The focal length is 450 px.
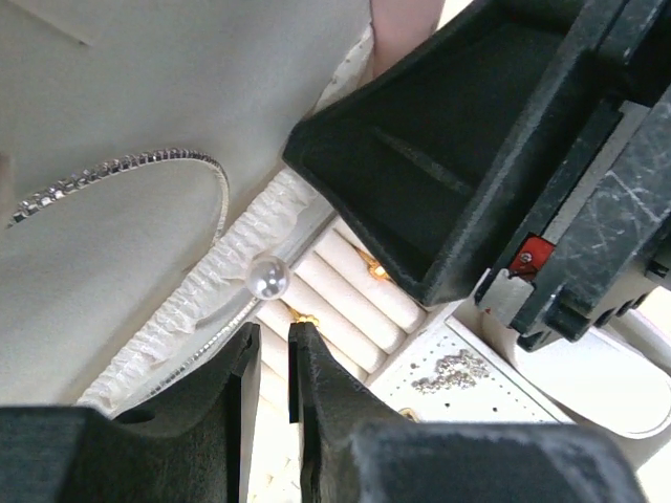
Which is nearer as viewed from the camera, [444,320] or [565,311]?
[565,311]

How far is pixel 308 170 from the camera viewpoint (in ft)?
0.465

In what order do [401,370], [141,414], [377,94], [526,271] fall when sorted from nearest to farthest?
[141,414], [526,271], [377,94], [401,370]

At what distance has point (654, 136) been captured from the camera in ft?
0.234

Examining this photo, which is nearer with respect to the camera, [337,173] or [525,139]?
[525,139]

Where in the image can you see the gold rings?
[373,270]

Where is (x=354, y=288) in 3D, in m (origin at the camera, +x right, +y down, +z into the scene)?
(0.009, 0.018, 0.217)

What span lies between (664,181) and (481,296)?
0.035 m

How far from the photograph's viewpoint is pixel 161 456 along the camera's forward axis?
44 mm

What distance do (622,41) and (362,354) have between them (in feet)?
0.550

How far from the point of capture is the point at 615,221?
7.5cm

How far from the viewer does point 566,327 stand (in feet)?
0.277

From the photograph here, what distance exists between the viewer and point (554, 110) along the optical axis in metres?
0.081

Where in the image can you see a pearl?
(267, 277)

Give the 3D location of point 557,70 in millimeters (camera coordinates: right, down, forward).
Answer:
(37, -31, 79)

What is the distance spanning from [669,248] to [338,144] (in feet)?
0.274

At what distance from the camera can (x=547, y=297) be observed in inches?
3.22

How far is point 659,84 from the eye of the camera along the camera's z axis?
82 millimetres

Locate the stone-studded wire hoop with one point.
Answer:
[169, 154]
